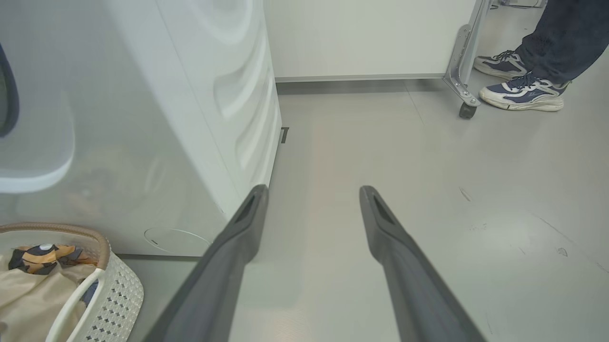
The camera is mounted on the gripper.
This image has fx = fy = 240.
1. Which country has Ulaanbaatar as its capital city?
Ulaanbaatar is the capital city of Mongolia.
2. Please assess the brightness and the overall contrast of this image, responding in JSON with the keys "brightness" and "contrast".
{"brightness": "bright", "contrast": "low"}
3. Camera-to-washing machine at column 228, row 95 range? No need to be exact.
It's about 328 millimeters away.
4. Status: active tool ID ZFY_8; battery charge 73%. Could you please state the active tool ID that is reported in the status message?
The active tool ID is ZFY_8.
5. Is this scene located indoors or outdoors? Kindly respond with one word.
Indoors
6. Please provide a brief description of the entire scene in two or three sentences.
Two dark gripper fingers extend over a smooth grey floor, with a large white appliance at the left and a basket holding fabric in front of it. A white panel stands in the background. At the upper right, a person's lower legs and shoes are visible beside a metal frame on a caster.
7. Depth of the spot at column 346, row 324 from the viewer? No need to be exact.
That's 367 millimeters.
